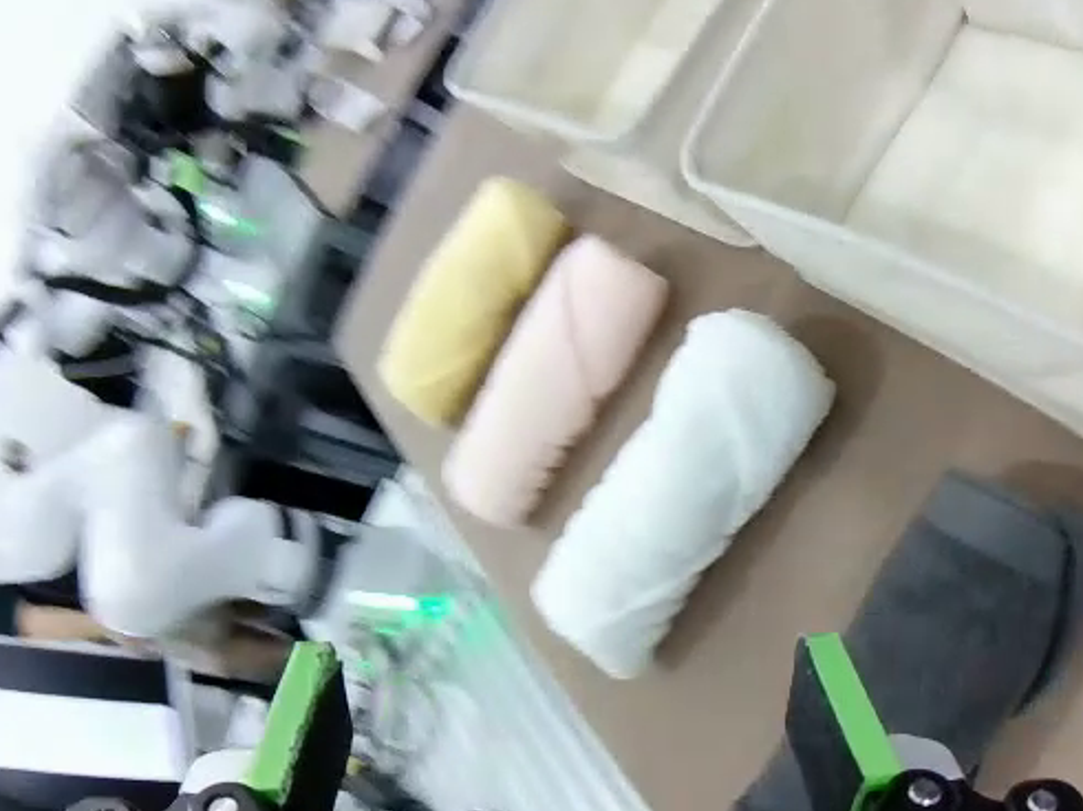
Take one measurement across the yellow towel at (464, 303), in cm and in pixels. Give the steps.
True size ~ 21.5 cm
Edges: (406, 405), (530, 189)
Size in the image = sqrt((530 - 406)**2 + (405 - 189)**2) = 249 px
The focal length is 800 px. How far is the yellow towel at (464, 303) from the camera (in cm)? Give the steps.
Distance = focal length * true size / size in the image = 800 * 21.5 / 249 = 69.1 cm
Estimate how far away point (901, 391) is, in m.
0.406
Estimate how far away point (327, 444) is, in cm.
200.6
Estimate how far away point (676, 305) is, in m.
0.549
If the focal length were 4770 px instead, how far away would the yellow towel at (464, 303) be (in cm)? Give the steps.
Distance = focal length * true size / size in the image = 4770 * 21.5 / 249 = 411.9 cm
